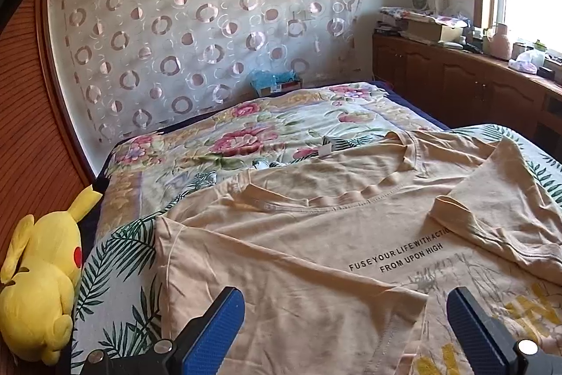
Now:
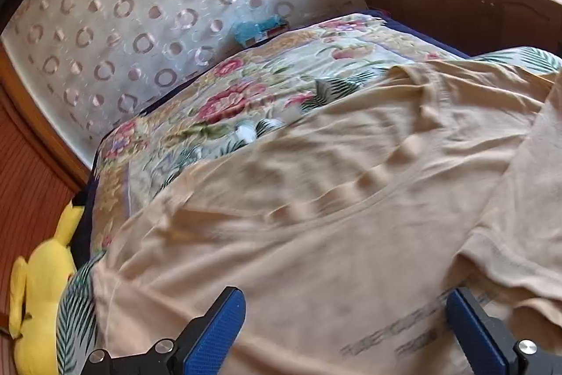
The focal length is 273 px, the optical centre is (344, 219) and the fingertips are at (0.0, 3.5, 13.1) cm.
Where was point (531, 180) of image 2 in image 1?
[465, 198]
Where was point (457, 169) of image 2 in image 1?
[420, 190]
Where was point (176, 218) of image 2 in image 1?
[240, 196]
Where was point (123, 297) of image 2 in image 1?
[189, 235]
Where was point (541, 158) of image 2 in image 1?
[475, 188]
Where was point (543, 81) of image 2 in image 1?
[489, 147]
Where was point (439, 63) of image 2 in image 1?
[421, 133]
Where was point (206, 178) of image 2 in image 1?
[263, 177]
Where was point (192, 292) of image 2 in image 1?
[253, 235]
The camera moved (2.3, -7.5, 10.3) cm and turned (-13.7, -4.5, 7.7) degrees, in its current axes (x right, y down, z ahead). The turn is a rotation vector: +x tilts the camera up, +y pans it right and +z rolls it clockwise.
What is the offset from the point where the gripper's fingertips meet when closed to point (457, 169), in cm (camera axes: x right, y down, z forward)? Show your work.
Same point in image 1: (420, 190)
Lens distortion: small
With the camera's turn undone = (420, 190) rotated by (13.7, 4.5, -7.7) degrees = (440, 107)
Parallax in y = 107 - 169 = -62 px
Pixels from centre = 107 - 219 = -112 px
Depth = (focal length * move down - pixels from centre * move ahead) / parallax = (273 * (-7.5) - (-112) * 10.3) / (-62) = (-2047.5 - (-1153.6)) / (-62) = -893.9 / (-62) = 14.4 cm
Right of the camera ~ 6.4 cm
Down from the camera ~ -2.9 cm
From the fingertips = (right, down, depth) - fingertips = (6.4, -2.9, 14.4) - (0.0, 3.5, 13.1) = (6.4, -6.4, 1.3) cm
Between the fingers? no
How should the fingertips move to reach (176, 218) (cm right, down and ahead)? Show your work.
Same point in image 1: (240, 196)
Lens distortion: too large to triangulate
Depth by eye ~ 16.6 cm
Right of the camera ~ -11.9 cm
Down from the camera ~ 0.0 cm
From the fingertips = (right, down, depth) - fingertips = (-11.9, 0.0, 16.6) - (0.0, 3.5, 13.1) = (-11.9, -3.5, 3.5) cm
Between the fingers? no
